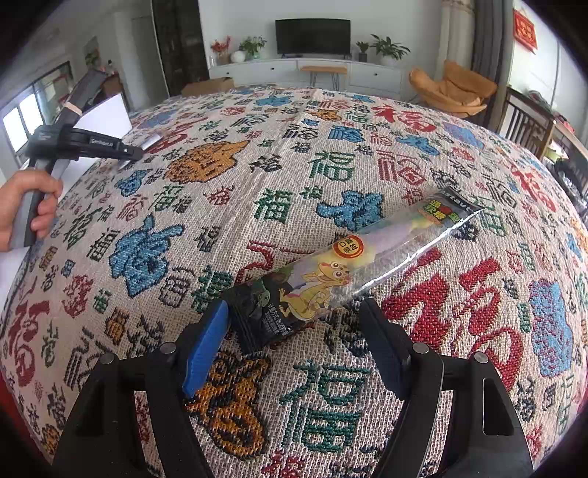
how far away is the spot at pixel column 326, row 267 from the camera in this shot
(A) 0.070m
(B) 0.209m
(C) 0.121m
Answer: C
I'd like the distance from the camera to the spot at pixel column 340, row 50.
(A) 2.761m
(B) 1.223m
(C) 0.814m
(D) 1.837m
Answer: D
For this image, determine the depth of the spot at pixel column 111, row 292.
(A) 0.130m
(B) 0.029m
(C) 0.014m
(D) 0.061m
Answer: A
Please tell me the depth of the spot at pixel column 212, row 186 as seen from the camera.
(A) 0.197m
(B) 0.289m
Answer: A
